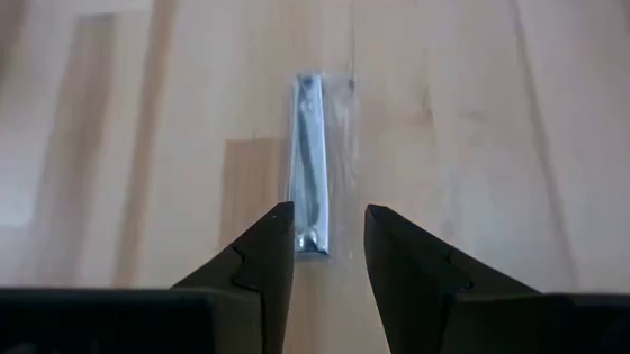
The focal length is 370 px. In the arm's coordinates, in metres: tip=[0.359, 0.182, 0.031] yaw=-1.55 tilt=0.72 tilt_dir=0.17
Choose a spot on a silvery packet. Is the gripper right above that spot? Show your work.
Silvery packet: pixel (312, 163)
Going straight down, the gripper lands at: (334, 229)
Error right in the picture ≈ -0.007 m
Error up in the picture ≈ 0.026 m
Picture right, in the arm's axes = (cos(yaw), sin(yaw)) = (cos(-1.55), sin(-1.55)) = (0.021, -1.000)
Picture up, in the arm's axes = (-sin(yaw), cos(yaw)) = (1.000, 0.021)
Move = error right × picture right + error up × picture up = -0.007 × (0.021, -1.000) + 0.026 × (1.000, 0.021) = (0.026, 0.008) m
Goal = tip + move = (0.359, 0.182) + (0.026, 0.008) = (0.385, 0.190) m
Length of the move = √(0.026² + 0.008²) = 0.027 m
Lined up (within 0.02 m)? 0.027 ≥ 0.02, so no
